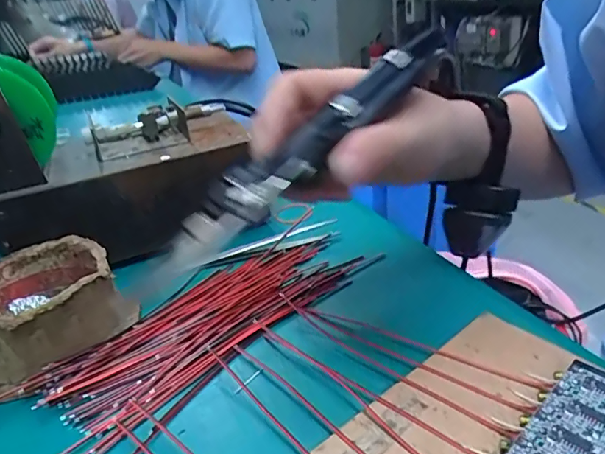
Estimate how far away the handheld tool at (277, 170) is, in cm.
20.4
